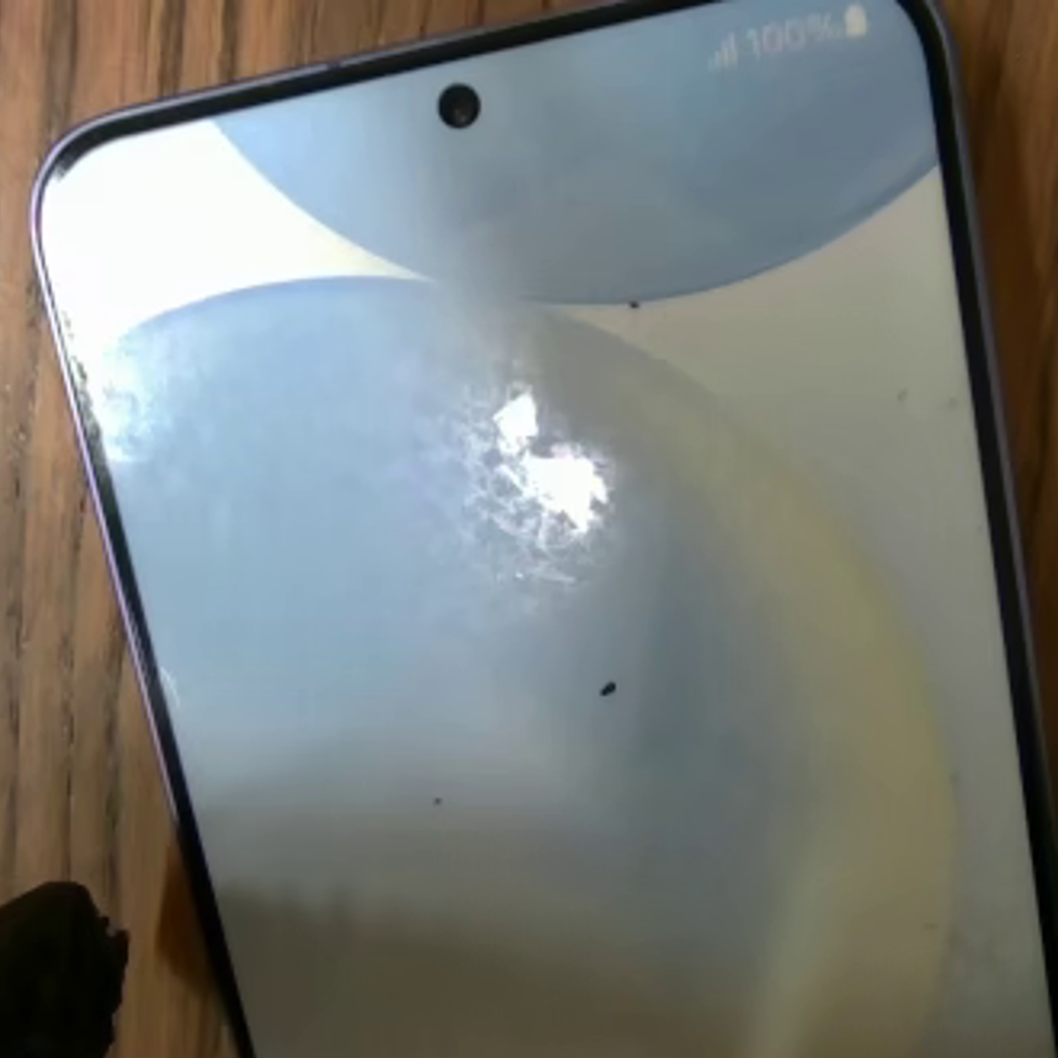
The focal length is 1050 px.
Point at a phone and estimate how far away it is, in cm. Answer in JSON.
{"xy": [520, 290], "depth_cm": 8.6}
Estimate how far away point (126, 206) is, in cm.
8.9
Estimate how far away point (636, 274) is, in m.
0.085
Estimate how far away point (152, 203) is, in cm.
8.9
